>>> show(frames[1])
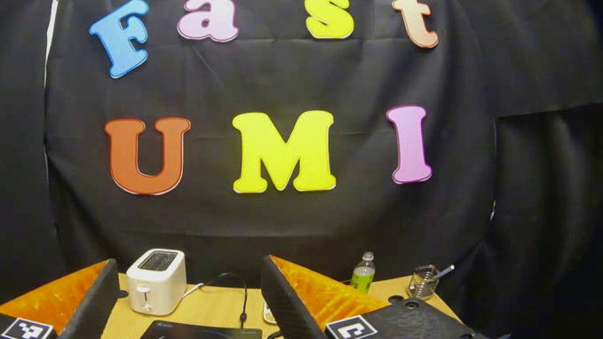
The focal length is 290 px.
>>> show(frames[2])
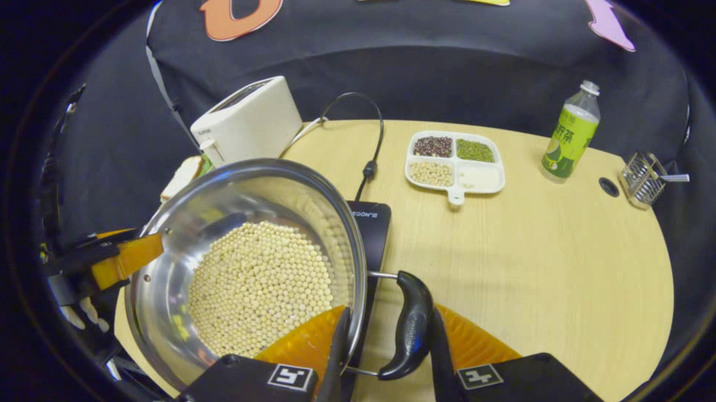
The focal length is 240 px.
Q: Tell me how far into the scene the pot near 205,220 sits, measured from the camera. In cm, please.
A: Around 24.6 centimetres
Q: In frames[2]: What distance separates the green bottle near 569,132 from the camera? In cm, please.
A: Around 22.9 centimetres
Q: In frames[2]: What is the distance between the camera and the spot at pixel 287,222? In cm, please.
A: Around 25.1 centimetres
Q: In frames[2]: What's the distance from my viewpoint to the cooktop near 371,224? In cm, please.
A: Around 25.8 centimetres
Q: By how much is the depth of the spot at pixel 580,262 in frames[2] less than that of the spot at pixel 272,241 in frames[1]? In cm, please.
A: 71.5 centimetres
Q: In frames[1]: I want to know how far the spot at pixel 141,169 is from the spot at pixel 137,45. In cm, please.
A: Around 52.2 centimetres
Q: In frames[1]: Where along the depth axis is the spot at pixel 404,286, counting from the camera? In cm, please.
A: Around 82.9 centimetres
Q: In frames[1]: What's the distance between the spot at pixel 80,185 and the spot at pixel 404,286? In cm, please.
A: Around 118.0 centimetres
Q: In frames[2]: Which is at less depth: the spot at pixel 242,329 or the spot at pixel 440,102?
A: The spot at pixel 242,329
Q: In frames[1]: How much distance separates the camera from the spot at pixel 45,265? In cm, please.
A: Around 65.6 centimetres
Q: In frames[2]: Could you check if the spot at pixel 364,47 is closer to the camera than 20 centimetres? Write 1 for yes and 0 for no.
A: 0
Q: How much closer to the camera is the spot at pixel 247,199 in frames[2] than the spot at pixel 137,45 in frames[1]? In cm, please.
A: 55.4 centimetres
